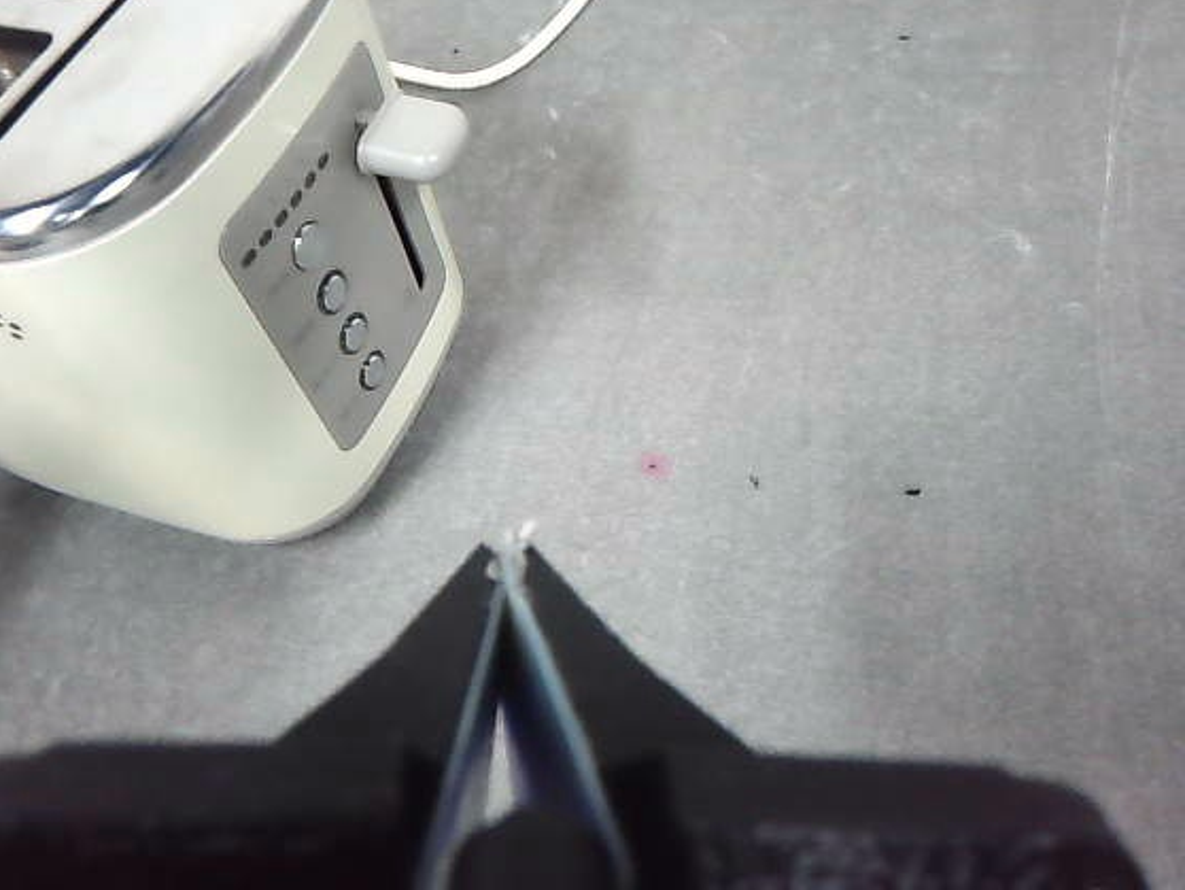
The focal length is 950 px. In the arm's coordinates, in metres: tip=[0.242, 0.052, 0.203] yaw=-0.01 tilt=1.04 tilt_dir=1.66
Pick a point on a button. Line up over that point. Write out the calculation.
Button: at (332, 294)
Where the gripper would land: (622, 861)
Gap right in the image ≈ -0.072 m
Gap up in the image ≈ 0.136 m
Image right, in the arm's axes = (cos(yaw), sin(yaw)) = (cos(-0.01), sin(-0.01)) = (1.000, -0.010)
Image up, in the arm's axes = (-sin(yaw), cos(yaw)) = (0.010, 1.000)
Move = gap right × image right + gap up × image up = -0.072 × (1.000, -0.010) + 0.136 × (0.010, 1.000) = (-0.071, 0.137) m
New position = tip + move = (0.242, 0.052) + (-0.071, 0.137) = (0.171, 0.189) m
Distance to move = √((-0.071)² + 0.137²) = 0.154 m
Lined up to begin with (within 0.02 m)? 0.154 ≥ 0.02, so no
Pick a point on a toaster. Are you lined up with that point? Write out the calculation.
Toaster: at (145, 268)
Where the gripper would land: (622, 861)
Gap right in the image ≈ -0.098 m
Gap up in the image ≈ 0.101 m
Image right, in the arm's axes = (cos(yaw), sin(yaw)) = (cos(-0.01), sin(-0.01)) = (1.000, -0.010)
Image up, in the arm's axes = (-sin(yaw), cos(yaw)) = (0.010, 1.000)
Move = gap right × image right + gap up × image up = -0.098 × (1.000, -0.010) + 0.101 × (0.010, 1.000) = (-0.097, 0.102) m
New position = tip + move = (0.242, 0.052) + (-0.097, 0.102) = (0.145, 0.154) m
Distance to move = √((-0.097)² + 0.102²) = 0.141 m
Lined up (within 0.02 m)? 0.141 ≥ 0.02, so no
